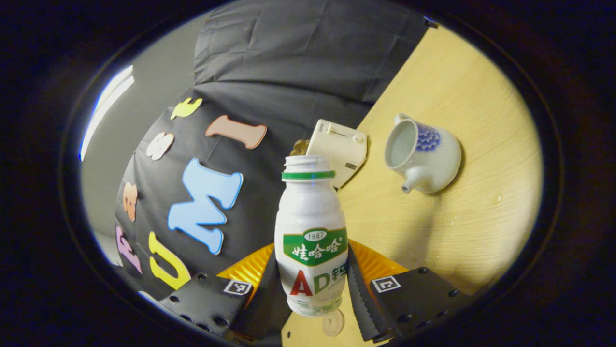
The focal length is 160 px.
Compute the depth of the teapot at pixel (423, 157) in camera coordinates.

Estimated at 0.120 m.

The bottle at pixel (312, 236) and point (393, 247): how much farther off is the second one?

Point (393, 247) sits 0.098 m further back.

What depth does the camera see point (260, 91) at?

0.728 m.

what is distance of point (333, 77) to the camera

Point (333, 77) sits about 0.538 m away.

From where the camera sits, does point (245, 249) lie nearer than point (412, 234)? Write 1 for yes and 0 for no.

0

